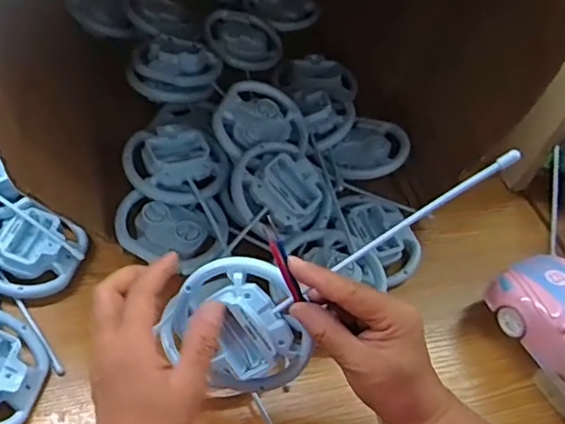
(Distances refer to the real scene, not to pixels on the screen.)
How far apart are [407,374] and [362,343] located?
3.4 centimetres

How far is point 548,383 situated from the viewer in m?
0.50

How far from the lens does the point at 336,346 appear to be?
37.9 centimetres

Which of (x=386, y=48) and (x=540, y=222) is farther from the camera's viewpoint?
(x=386, y=48)

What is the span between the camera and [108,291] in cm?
36.3

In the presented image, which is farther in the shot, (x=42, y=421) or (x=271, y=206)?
(x=271, y=206)

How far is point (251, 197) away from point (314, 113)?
0.15m

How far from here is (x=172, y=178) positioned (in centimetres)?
55.2

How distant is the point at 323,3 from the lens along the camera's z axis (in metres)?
0.82

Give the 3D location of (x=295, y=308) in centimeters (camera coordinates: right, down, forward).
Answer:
(0.7, 6.6, 39.0)

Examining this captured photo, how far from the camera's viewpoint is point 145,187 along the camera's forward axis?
0.54m

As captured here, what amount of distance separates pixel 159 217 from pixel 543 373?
359 millimetres

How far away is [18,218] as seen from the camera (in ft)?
1.66

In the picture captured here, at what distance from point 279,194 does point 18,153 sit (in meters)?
0.23

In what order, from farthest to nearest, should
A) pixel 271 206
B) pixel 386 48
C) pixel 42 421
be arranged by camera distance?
pixel 386 48 → pixel 271 206 → pixel 42 421

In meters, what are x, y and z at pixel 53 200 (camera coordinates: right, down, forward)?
(-0.195, -0.010, 0.473)

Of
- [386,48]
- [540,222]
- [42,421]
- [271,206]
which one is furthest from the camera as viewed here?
[386,48]

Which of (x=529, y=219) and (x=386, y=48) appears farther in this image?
(x=386, y=48)

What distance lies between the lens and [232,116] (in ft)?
1.96

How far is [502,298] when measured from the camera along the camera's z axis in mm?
519

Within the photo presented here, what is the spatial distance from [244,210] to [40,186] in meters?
0.19

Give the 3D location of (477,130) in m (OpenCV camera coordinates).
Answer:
(0.178, -0.073, 0.580)

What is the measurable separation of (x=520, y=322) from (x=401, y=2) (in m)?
0.40
